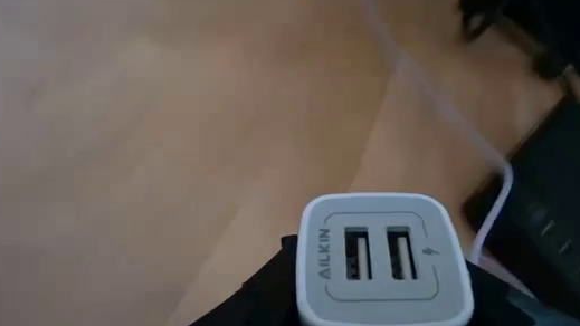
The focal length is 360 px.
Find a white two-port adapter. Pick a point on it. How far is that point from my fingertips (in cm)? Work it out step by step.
Where the fingertips would meet: pixel (360, 254), depth ≈ 11.0 cm
White two-port adapter: pixel (384, 294), depth ≈ 7.0 cm
Ahead = object depth - fingertip depth = 7.0 - 11.0 = -4.0 cm
Right of the fingertips ≈ 0.1 cm
Down from the fingertips ≈ 0.1 cm
Total distance = sqrt(ahead^2 + right^2 + down^2) = sqrt((-4.0)^2 + 0.1^2 + 0.1^2) = 4.0 cm
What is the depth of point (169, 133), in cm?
18.3
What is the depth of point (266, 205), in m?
0.19
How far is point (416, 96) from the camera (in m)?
0.30
